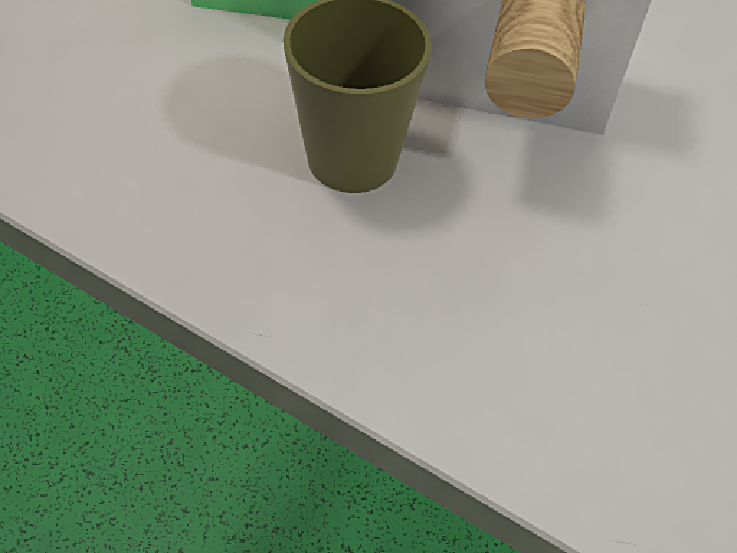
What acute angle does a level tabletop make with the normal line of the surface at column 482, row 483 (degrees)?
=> 90
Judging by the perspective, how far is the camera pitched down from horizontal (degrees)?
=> 55
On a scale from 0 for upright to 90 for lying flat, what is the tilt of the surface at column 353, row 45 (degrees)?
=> 8
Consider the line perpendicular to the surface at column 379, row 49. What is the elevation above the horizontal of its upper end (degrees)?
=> 8
